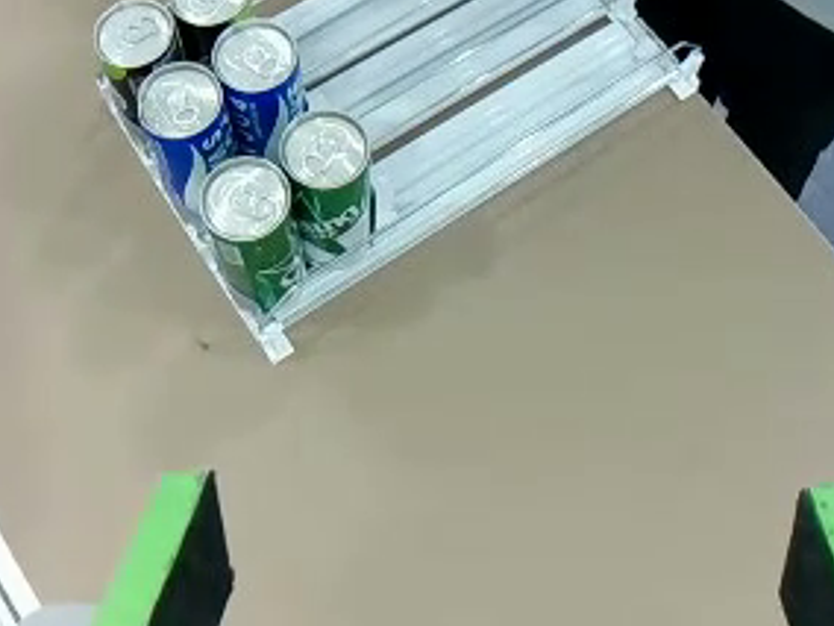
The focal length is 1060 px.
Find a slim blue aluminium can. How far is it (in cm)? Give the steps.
Position in the image: (180, 101)
Endpoints: (158, 150), (226, 121)
Apparent size = √((226 - 158)² + (150 - 121)²) = 74 px
Actual size ≈ 4.4 cm
Depth = focal length × actual size / apparent size = 1060 × 4.4 / 74 = 63.0 cm
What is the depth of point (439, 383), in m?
0.69
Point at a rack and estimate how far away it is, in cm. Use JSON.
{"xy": [480, 48], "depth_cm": 79.0}
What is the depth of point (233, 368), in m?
0.68
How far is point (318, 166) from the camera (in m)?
0.59
